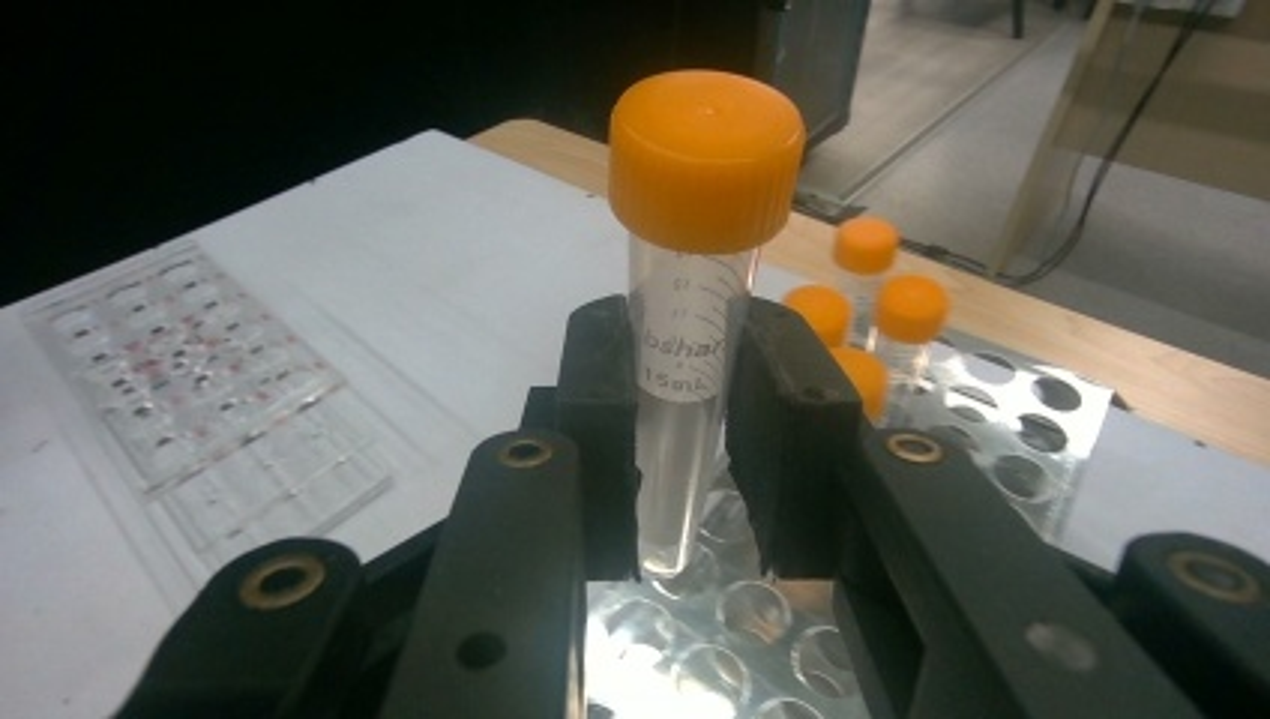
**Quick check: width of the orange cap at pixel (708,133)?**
1.8 cm

